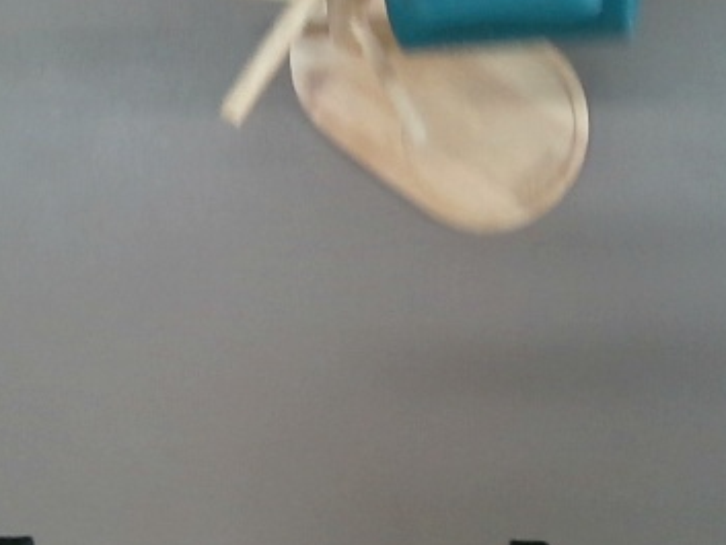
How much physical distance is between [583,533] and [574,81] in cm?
33.3

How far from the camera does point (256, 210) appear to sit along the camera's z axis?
1.868 feet

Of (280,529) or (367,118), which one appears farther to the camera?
(280,529)

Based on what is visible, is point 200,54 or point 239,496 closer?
point 200,54

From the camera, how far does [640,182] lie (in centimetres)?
57.6

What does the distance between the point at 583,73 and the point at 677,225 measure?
0.420ft

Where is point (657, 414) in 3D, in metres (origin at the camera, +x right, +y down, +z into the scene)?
(0.216, 0.105, 0.597)

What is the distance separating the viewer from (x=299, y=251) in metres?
0.574

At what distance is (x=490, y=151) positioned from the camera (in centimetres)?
56.2

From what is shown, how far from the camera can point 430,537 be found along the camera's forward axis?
603mm

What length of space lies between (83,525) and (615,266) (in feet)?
1.449

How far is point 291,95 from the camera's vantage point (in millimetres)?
561

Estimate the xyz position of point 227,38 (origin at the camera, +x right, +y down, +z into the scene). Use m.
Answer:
(-0.095, -0.163, 0.554)

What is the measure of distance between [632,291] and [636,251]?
28mm

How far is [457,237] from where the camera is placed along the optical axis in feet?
1.891

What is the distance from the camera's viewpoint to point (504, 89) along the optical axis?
0.557 metres

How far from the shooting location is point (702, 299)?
0.587m

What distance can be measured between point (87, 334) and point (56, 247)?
0.067m

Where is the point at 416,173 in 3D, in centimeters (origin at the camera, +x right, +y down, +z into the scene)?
(3.7, -6.9, 56.3)

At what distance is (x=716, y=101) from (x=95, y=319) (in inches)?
18.47

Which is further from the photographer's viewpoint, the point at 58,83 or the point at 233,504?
the point at 233,504
